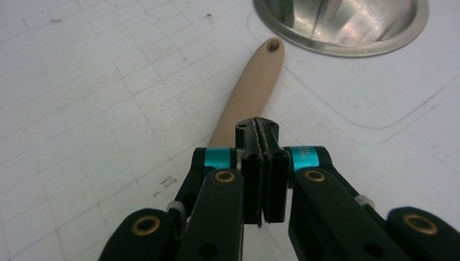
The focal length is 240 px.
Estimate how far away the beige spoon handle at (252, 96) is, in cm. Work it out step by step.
Actual span ≈ 2.2 cm
Edges: (234, 87), (265, 103)
Span in pixels = √((265 − 234)² + (103 − 87)²) = 35 px
Depth = focal length × actual span ÷ span in pixels = 240 × 2.2 ÷ 35 = 15.1 cm
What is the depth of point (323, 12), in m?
0.192
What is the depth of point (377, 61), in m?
0.173
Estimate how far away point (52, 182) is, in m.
0.140
